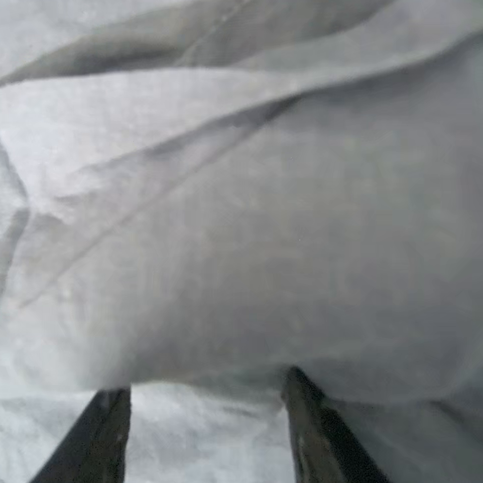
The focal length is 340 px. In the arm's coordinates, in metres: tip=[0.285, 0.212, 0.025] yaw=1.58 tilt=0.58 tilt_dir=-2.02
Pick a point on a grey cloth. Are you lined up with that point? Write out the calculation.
Grey cloth: at (175, 143)
Spot straight below the gripper: (203, 380)
Offset right in the picture ≈ -0.009 m
Offset up in the picture ≈ 0.062 m
Picture right, in the arm's axes = (cos(yaw), sin(yaw)) = (cos(1.58), sin(1.58)) = (-0.009, 1.000)
Picture up, in the arm's axes = (-sin(yaw), cos(yaw)) = (-1.000, -0.009)
Move = offset right × picture right + offset up × picture up = -0.009 × (-0.009, 1.000) + 0.062 × (-1.000, -0.009) = (-0.062, -0.010) m
Target = tip + move = (0.285, 0.212) + (-0.062, -0.010) = (0.223, 0.202) m
Length of the move = √((-0.062)² + (-0.010)²) = 0.063 m
Lined up (within 0.02 m)? 0.063 ≥ 0.02, so no
